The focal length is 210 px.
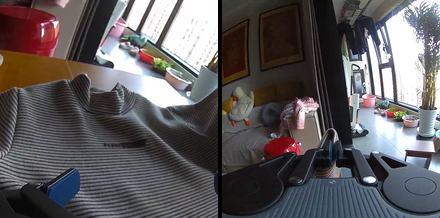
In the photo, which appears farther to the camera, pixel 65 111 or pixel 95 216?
pixel 65 111

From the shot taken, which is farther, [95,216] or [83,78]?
[83,78]

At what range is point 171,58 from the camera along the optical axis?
2.771 meters

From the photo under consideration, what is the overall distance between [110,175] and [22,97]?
132 mm

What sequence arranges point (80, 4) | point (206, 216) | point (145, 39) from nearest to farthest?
1. point (206, 216)
2. point (80, 4)
3. point (145, 39)

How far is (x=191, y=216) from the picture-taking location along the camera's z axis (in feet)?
0.571

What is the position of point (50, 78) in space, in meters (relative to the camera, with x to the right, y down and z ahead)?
(-0.097, -0.050, 0.337)

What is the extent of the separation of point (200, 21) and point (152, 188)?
288.0 centimetres

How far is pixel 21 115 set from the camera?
21.1 centimetres

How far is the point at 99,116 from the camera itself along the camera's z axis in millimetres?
248

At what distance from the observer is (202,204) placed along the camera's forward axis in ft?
0.613

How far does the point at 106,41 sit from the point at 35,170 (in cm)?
312.0

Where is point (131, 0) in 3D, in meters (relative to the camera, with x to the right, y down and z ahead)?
(0.384, -2.215, 3.851)

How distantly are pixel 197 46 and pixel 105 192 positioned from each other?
2.793 m

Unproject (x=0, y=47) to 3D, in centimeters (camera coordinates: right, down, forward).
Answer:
(-31.6, -17.7, 52.7)

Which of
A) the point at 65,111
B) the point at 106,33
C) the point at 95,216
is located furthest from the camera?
the point at 106,33

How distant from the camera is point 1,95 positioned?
0.746 ft

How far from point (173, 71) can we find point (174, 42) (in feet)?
2.351

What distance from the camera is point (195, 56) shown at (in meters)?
2.575

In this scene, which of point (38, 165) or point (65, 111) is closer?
point (38, 165)

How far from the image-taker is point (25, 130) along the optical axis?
0.660ft

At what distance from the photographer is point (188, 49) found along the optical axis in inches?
105.35

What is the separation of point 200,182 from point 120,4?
1.854m
